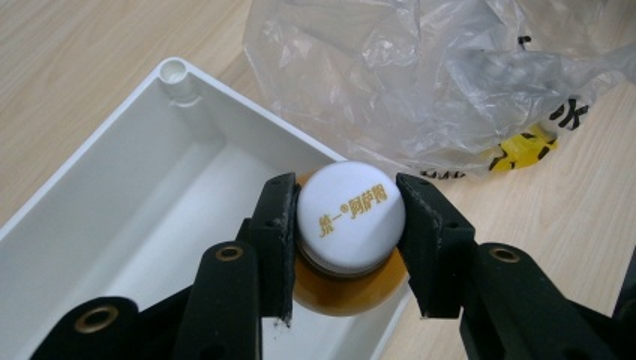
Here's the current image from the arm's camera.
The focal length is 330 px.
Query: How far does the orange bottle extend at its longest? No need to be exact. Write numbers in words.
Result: Five centimetres
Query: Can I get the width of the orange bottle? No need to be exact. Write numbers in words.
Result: Three centimetres
